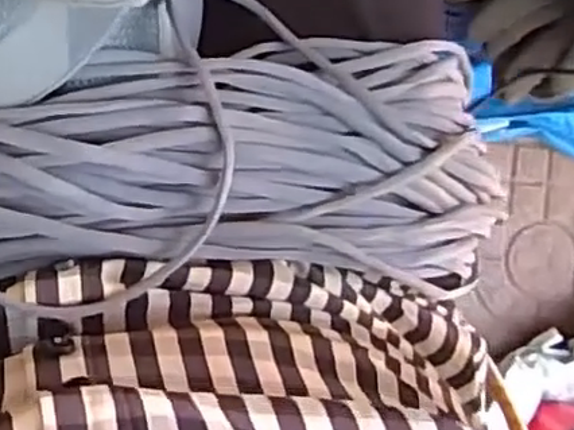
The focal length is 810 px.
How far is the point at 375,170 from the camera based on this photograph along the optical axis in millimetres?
356

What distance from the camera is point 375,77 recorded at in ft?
1.200

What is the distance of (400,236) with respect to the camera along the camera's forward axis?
0.377 m

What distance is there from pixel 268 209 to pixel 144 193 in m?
0.053

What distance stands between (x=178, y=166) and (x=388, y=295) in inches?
5.21

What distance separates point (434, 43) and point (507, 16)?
38.5 centimetres

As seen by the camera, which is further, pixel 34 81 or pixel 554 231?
pixel 554 231

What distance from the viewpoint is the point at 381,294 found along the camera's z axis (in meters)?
0.391

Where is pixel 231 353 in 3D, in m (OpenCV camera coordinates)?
(-0.021, 0.051, 0.297)

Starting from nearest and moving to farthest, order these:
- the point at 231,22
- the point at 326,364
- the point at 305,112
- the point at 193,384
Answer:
the point at 193,384, the point at 326,364, the point at 305,112, the point at 231,22

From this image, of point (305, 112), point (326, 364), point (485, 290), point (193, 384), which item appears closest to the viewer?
point (193, 384)

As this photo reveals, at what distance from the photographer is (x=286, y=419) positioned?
258 millimetres

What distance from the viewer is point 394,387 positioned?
321mm

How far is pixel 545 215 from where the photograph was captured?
90.9 centimetres

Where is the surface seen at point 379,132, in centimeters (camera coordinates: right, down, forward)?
(3.9, -3.5, 35.6)

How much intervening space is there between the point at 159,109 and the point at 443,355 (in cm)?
18.7

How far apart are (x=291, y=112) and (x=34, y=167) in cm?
11.3

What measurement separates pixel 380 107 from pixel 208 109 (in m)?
0.079

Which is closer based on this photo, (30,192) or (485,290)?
(30,192)

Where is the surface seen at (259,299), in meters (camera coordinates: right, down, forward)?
(-0.012, 0.035, 0.337)

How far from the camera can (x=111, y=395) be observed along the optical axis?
0.238 meters

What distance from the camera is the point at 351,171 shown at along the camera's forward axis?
1.160ft

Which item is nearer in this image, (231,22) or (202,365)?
(202,365)
